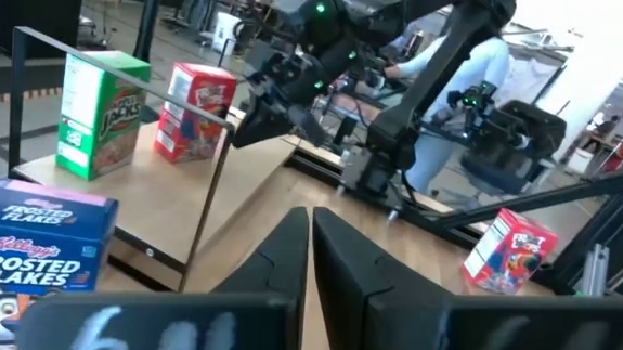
### Which side edge, right or left, could the red box @ 514,247 reach only after the longer sideways trip?
Left

### Which half of the picture would contain the red box @ 514,247, left or right, after a flip that keeps the top and bottom edges where they are?
Left

### Pushing the blue cereal box @ 33,231 leftward: does that bring it nearer the image centre?
No

